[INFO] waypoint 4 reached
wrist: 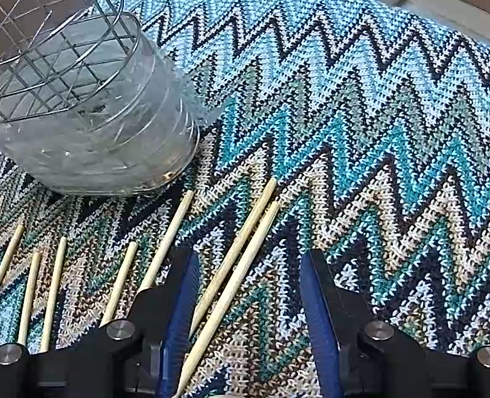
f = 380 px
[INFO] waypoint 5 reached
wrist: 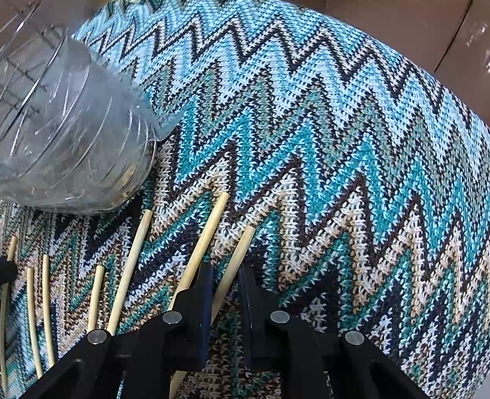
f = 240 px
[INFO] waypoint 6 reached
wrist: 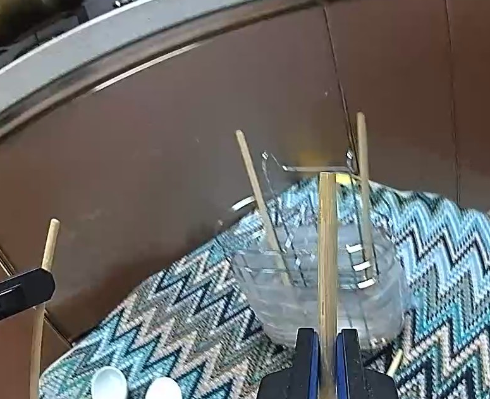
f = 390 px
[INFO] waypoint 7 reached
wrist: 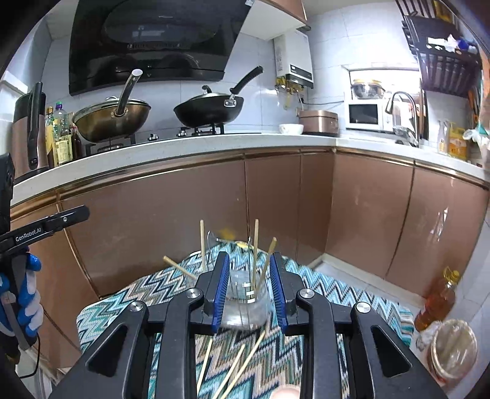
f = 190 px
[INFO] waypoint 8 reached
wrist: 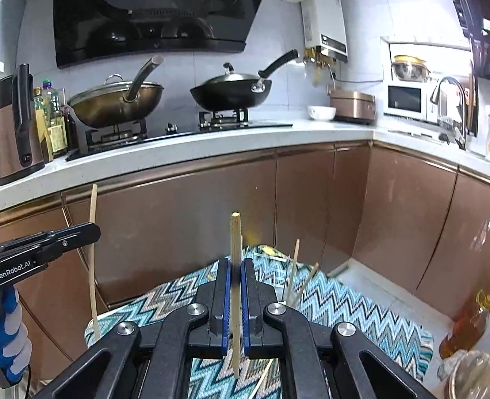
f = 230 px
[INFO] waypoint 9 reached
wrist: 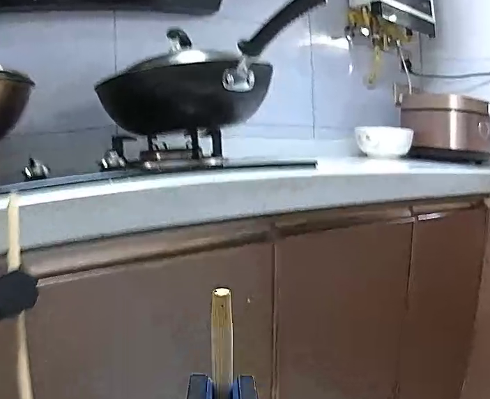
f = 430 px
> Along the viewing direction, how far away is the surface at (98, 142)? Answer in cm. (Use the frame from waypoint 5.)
9.2 cm
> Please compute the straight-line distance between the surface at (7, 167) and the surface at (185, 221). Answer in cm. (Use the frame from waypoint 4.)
20.1 cm
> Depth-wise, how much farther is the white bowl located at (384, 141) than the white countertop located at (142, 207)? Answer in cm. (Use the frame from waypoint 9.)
76.1 cm
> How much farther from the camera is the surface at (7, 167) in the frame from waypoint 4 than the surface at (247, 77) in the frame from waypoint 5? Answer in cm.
14.4 cm
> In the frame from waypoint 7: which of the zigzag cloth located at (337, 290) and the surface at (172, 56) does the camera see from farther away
The surface at (172, 56)
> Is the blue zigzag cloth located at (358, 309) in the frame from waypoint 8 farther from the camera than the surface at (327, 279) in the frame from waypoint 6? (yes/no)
Yes
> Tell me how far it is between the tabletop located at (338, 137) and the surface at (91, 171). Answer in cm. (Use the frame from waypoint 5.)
13.6 cm
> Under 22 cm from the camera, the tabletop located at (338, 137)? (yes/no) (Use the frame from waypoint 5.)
Yes
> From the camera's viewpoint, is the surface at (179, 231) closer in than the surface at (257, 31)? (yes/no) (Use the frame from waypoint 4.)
Yes
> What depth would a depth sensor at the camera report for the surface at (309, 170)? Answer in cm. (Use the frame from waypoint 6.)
61.8 cm
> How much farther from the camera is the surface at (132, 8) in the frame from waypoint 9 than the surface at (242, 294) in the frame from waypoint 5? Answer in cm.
84.0 cm
